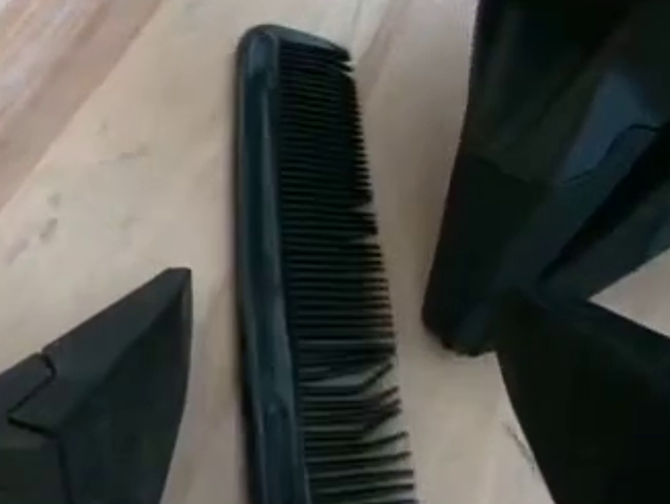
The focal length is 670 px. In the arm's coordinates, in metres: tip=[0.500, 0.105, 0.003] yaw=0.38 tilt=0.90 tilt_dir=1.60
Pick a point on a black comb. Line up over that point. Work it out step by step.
Black comb: at (313, 282)
Spot straight below the gripper: (316, 309)
Offset right in the picture ≈ 0.000 m
Offset up in the picture ≈ 0.004 m
Picture right, in the arm's axes = (cos(yaw), sin(yaw)) = (cos(0.38), sin(0.38)) = (0.929, 0.371)
Picture up, in the arm's axes = (-sin(yaw), cos(yaw)) = (-0.371, 0.929)
Move = offset right × picture right + offset up × picture up = 0.000 × (0.929, 0.371) + 0.004 × (-0.371, 0.929) = (-0.001, 0.004) m
Goal = tip + move = (0.500, 0.105) + (-0.001, 0.004) = (0.499, 0.109) m
Distance to move = √((-0.001)² + 0.004²) = 0.004 m
Lined up already (within 0.02 m)? 0.004 < 0.02, so yes
